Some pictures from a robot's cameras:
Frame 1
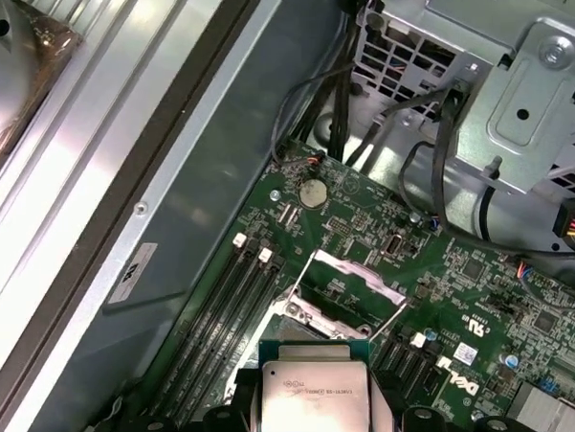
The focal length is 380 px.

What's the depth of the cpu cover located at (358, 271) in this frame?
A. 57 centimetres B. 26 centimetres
B. 26 centimetres
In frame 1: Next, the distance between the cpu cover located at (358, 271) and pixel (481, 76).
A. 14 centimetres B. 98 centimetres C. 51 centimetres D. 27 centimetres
A. 14 centimetres
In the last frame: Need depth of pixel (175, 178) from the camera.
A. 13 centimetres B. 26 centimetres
A. 13 centimetres
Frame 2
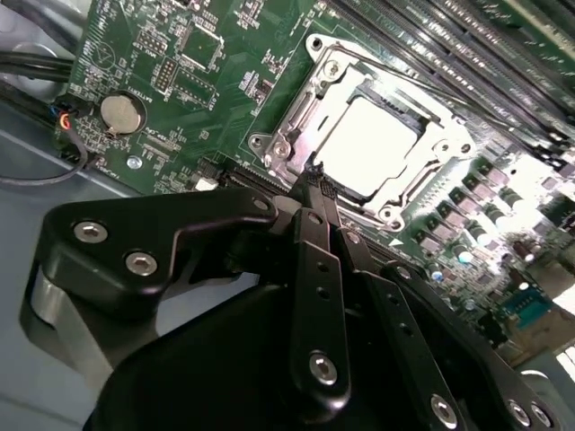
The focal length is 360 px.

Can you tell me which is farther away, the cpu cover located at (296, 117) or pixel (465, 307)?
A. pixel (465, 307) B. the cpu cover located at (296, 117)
A. pixel (465, 307)
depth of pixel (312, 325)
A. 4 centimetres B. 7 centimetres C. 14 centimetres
B. 7 centimetres
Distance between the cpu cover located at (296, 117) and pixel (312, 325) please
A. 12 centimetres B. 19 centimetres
A. 12 centimetres
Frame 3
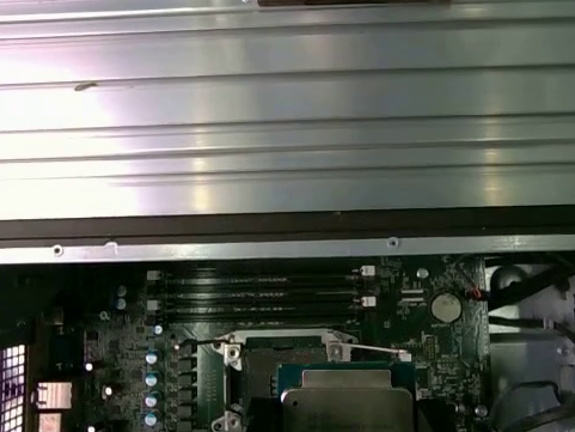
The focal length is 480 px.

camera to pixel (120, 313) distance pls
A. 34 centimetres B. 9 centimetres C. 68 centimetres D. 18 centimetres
A. 34 centimetres
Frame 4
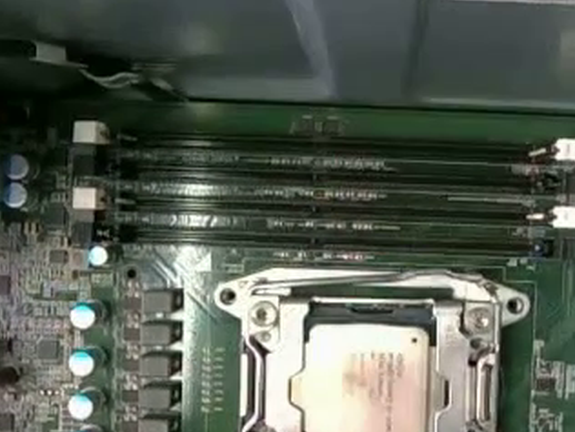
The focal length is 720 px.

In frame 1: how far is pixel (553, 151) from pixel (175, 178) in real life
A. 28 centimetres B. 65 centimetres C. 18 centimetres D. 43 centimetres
C. 18 centimetres
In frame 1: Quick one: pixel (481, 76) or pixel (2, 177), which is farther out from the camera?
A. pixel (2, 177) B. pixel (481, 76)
A. pixel (2, 177)
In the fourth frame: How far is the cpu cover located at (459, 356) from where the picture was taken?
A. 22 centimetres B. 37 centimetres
A. 22 centimetres
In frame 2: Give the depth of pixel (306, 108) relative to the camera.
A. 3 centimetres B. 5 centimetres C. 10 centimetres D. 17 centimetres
D. 17 centimetres
